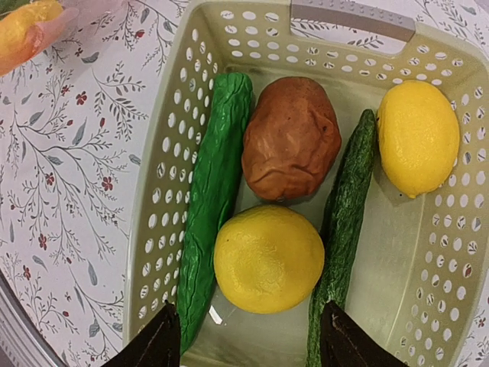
approach-axis distance from fingertips to the basket at pixel (420, 267) - 2.4in
the basket at pixel (420, 267) offset from gripper (L/R) - 5.5in to the right
hand lateral shift for the yellow fruit at pixel (269, 252) - 0.5in to the right
the yellow fruit at pixel (269, 252) ahead of fingertips along the gripper's pointing direction - 2.0in
